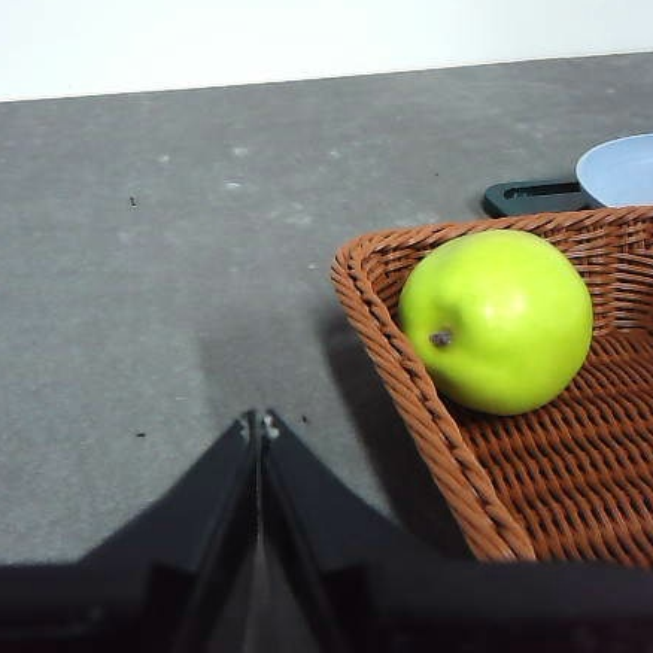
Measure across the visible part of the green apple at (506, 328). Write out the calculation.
Real size ≈ 7.1 cm
Opposite edges: (453, 239), (548, 399)
Size in pixels = sqrt((548 - 453)^2 + (399 - 239)^2) = 186 px
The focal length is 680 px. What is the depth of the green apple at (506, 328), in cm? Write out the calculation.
Depth = focal length * real size / size in pixels = 680 * 7.1 / 186 = 26.0 cm
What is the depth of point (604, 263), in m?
0.333
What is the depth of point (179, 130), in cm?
63.6
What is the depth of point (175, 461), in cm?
28.9
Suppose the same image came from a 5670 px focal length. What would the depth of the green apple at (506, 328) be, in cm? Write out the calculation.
Depth = focal length * real size / size in pixels = 5670 * 7.1 / 186 = 216.4 cm
